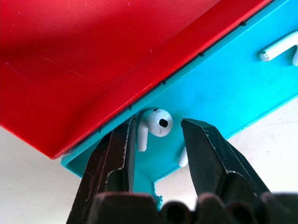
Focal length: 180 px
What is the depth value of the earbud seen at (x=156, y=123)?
The depth is 9.7 cm.
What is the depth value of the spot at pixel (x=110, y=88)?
The depth is 9.2 cm.
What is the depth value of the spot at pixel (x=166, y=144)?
The depth is 11.4 cm.
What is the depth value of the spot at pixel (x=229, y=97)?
The depth is 10.6 cm.
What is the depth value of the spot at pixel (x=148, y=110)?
The depth is 10.0 cm.
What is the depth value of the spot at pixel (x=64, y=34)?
The depth is 8.6 cm.
